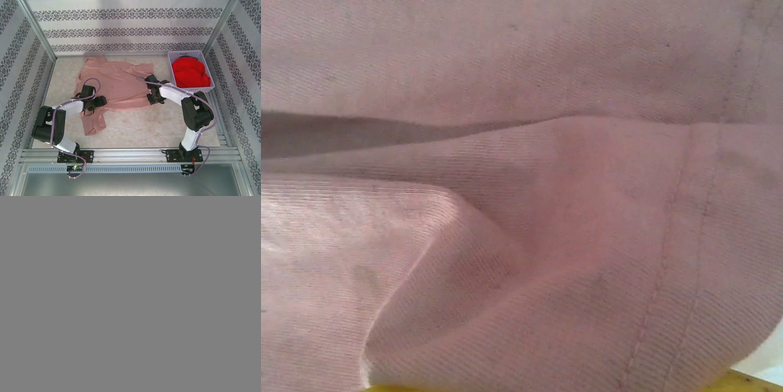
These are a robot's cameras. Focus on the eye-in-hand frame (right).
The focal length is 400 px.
Question: How far away from the fingertips is the shirt near column 654, row 353? Answer in a sentence.
Answer: The separation between the fingertips and the shirt near column 654, row 353 measures 0.035 m.

